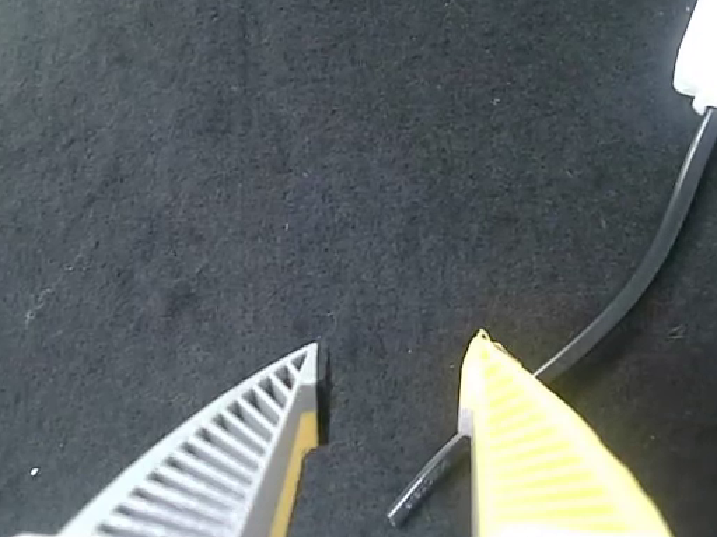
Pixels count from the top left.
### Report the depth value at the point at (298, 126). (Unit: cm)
21.4 cm.

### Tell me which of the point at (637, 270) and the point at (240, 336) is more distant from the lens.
The point at (240, 336).

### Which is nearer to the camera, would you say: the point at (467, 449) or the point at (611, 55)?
The point at (467, 449).

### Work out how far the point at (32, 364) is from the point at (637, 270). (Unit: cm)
18.8 cm.

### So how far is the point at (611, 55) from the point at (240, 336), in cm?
14.0 cm.

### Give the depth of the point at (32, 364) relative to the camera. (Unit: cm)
21.2 cm.

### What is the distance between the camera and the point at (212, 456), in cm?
9.7 cm.

